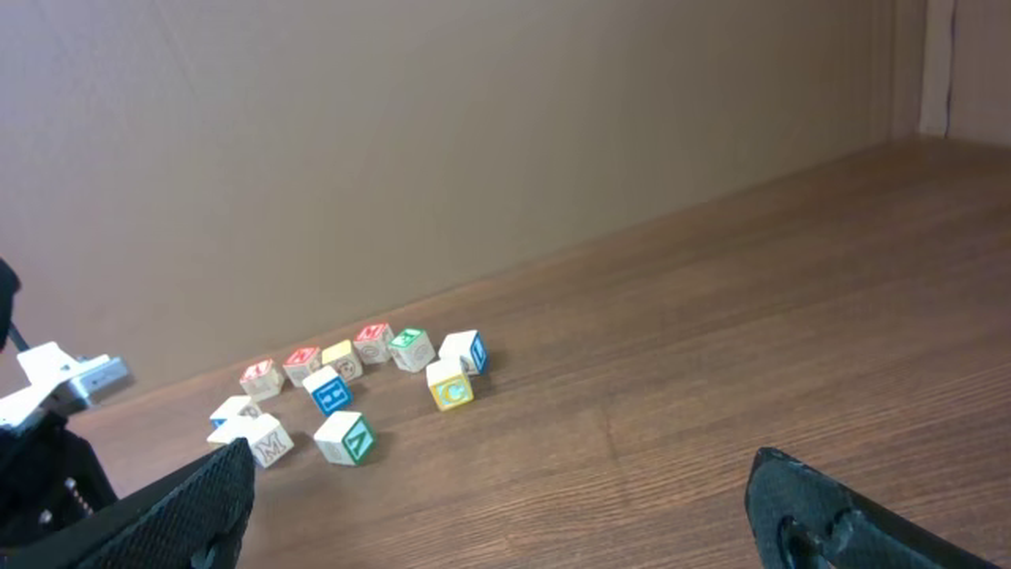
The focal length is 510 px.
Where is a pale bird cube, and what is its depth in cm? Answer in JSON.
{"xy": [462, 346], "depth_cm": 45.2}
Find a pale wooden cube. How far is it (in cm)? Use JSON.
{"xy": [413, 350], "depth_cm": 49.1}
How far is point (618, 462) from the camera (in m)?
0.322
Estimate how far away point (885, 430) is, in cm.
28.2
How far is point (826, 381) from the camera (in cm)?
32.5
